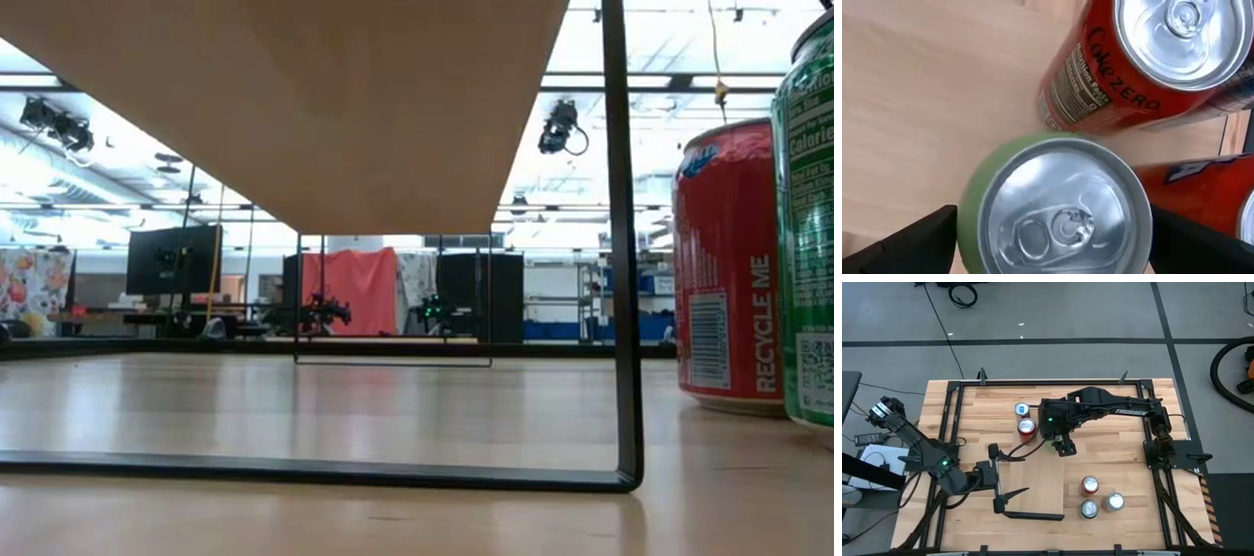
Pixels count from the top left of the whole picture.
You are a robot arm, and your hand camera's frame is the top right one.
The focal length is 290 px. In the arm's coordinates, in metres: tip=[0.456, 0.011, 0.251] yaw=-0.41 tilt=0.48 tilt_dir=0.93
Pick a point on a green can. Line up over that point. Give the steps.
Green can: pixel (1053, 227)
Spot straight below the gripper: (1053, 213)
Gap right in the picture ≈ -0.004 m
Gap up in the picture ≈ -0.003 m
Picture right, in the arm's axes = (cos(yaw), sin(yaw)) = (cos(-0.41), sin(-0.41)) = (0.917, -0.399)
Picture up, in the arm's axes = (-sin(yaw), cos(yaw)) = (0.399, 0.917)
Move = gap right × picture right + gap up × picture up = -0.004 × (0.917, -0.399) + (-0.003) × (0.399, 0.917) = (-0.005, -0.001) m
Goal = tip + move = (0.456, 0.011) + (-0.005, -0.001) = (0.451, 0.010) m
Length of the move = √((-0.005)² + (-0.001)²) = 0.005 m
Lined up before moving (within 0.02 m)? 0.005 < 0.02, so yes
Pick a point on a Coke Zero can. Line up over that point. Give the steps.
Coke Zero can: pixel (1145, 54)
Spot straight below the gripper: (1053, 213)
Gap right in the picture ≈ 0.035 m
Gap up in the picture ≈ 0.060 m
Picture right, in the arm's axes = (cos(yaw), sin(yaw)) = (cos(-0.41), sin(-0.41)) = (0.917, -0.399)
Picture up, in the arm's axes = (-sin(yaw), cos(yaw)) = (0.399, 0.917)
Move = gap right × picture right + gap up × picture up = 0.035 × (0.917, -0.399) + 0.060 × (0.399, 0.917) = (0.056, 0.041) m
Goal = tip + move = (0.456, 0.011) + (0.056, 0.041) = (0.512, 0.052) m
Length of the move = √(0.056² + 0.041²) = 0.069 m
Lined up before moving (within 0.02 m)? 0.069 ≥ 0.02, so no
